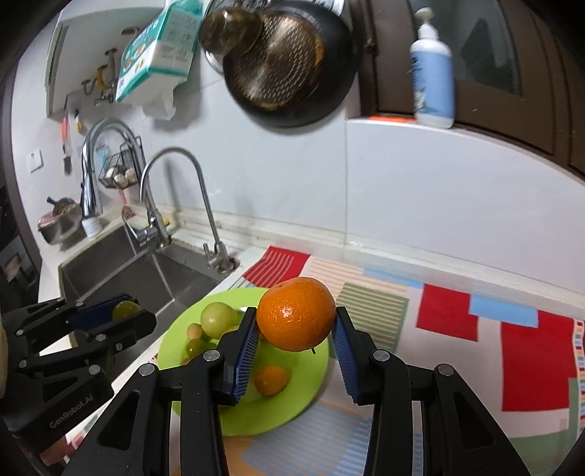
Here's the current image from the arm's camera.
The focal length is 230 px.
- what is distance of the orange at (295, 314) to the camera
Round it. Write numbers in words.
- Ten centimetres.
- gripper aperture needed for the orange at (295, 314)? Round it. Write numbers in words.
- Four centimetres.
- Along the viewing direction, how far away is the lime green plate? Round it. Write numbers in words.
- Eighteen centimetres.
